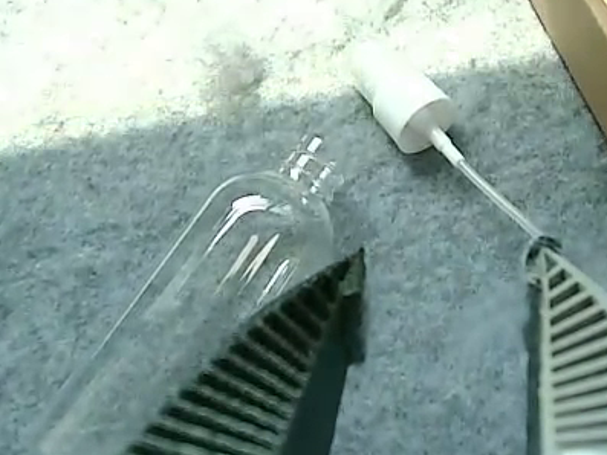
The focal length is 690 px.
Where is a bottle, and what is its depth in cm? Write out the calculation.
Location: (257, 235)
Edge pixels: (45, 432), (334, 170)
Size in pixels = √((334 − 45)² + (432 − 170)²) = 390 px
Actual size ≈ 11.9 cm
Distance from the camera = focal length × actual size ÷ size in pixels = 690 × 11.9 ÷ 390 = 21.1 cm
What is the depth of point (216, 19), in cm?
27.1
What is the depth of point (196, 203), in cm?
23.6
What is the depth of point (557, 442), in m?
0.084
